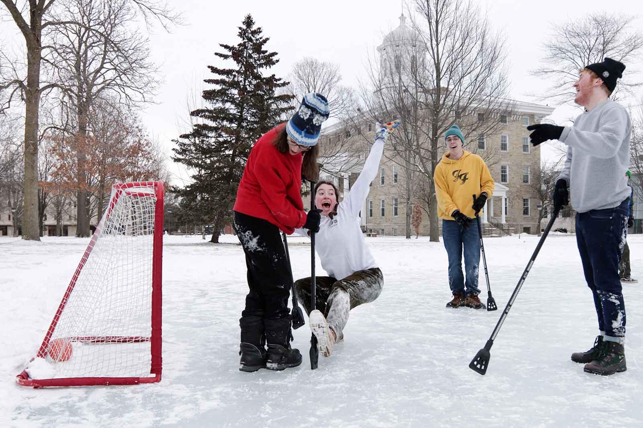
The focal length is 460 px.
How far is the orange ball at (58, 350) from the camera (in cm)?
293.8
